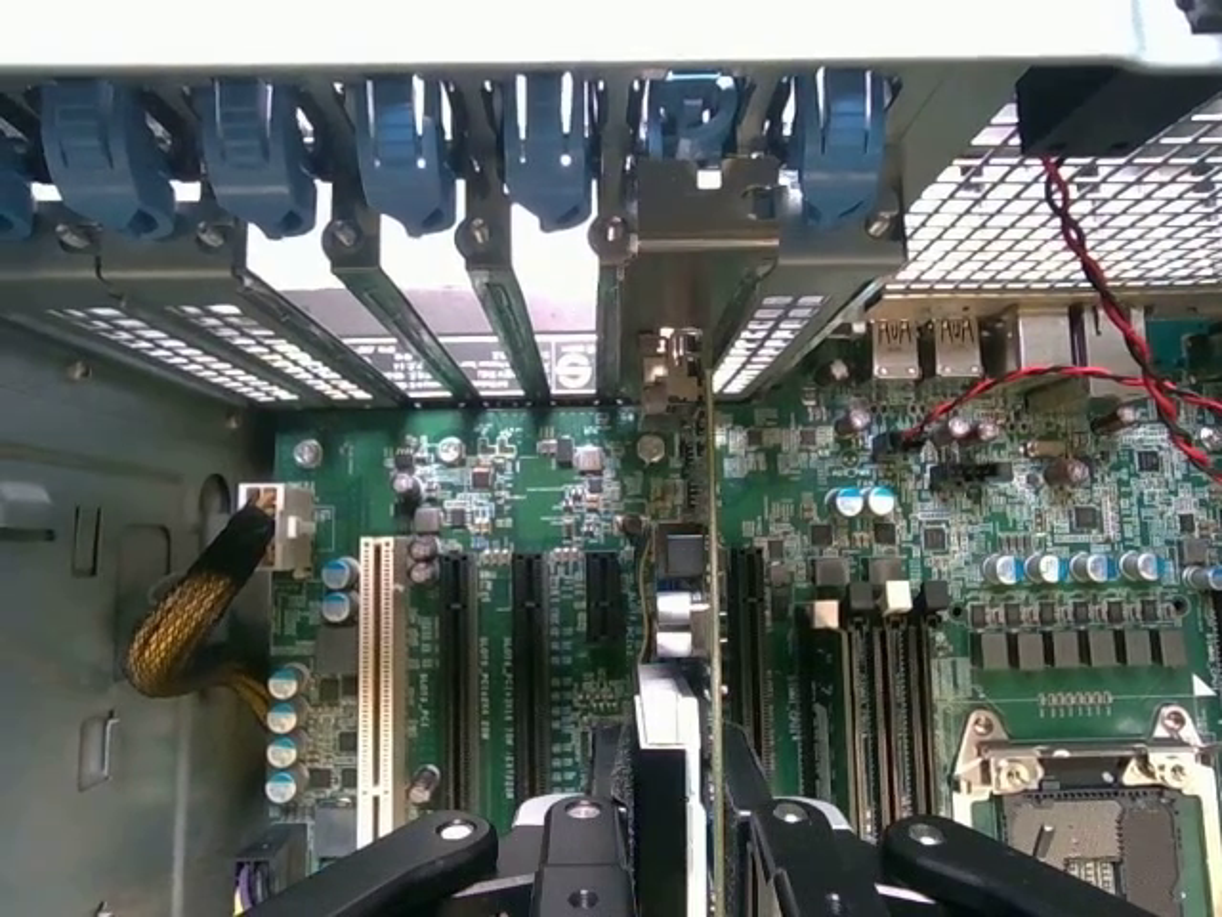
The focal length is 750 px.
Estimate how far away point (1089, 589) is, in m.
0.22
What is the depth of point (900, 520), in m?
0.22
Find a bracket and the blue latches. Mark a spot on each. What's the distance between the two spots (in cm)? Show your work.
Bracket: pixel (705, 230), depth ≈ 11.3 cm
Blue latches: pixel (556, 144), depth ≈ 10.1 cm
Offset in the image plane ≈ 2.3 cm
Depth offset = 11.3 − 10.1 = 1.2 cm
Straight-line distance = √(offset in the image plane² + depth offset²) = √(2.3² + 1.2²) = 2.6 cm
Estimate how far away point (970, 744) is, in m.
0.21
